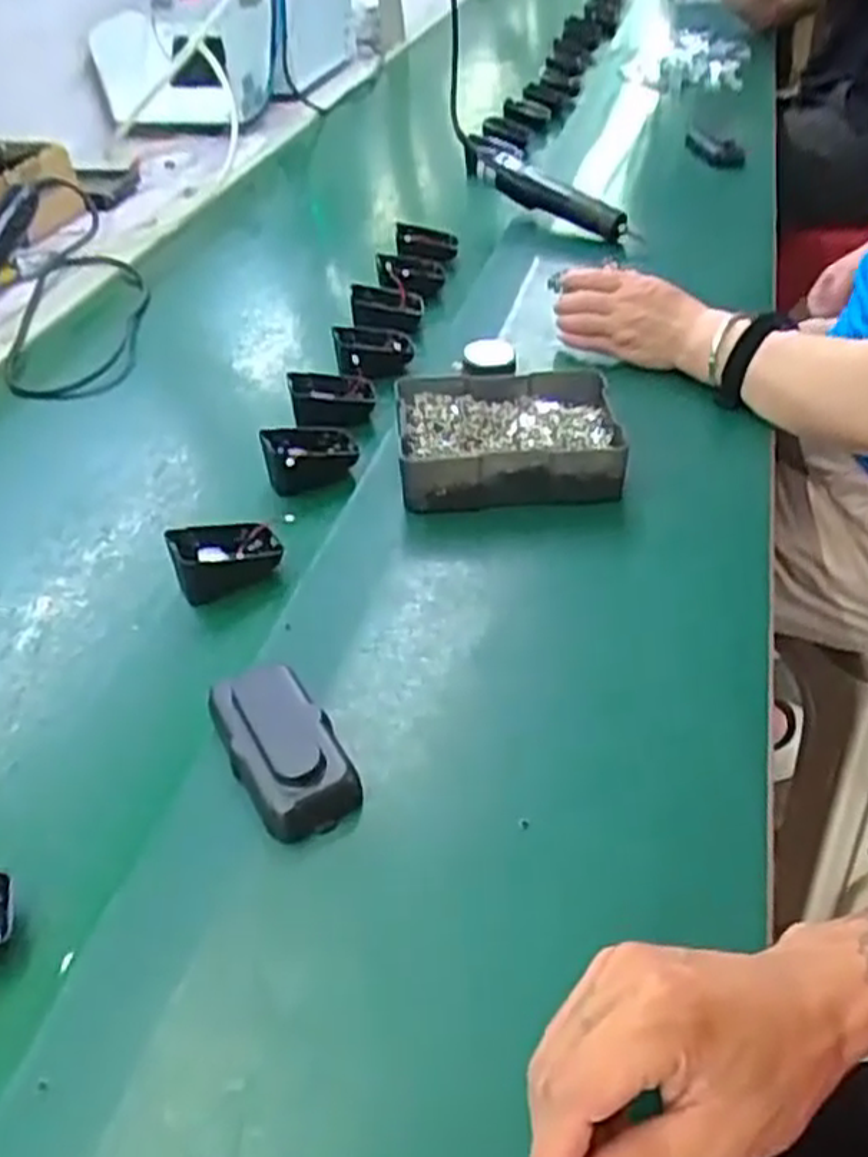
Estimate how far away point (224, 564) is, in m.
0.586
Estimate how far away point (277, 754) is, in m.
0.469
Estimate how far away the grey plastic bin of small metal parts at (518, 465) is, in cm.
68.6
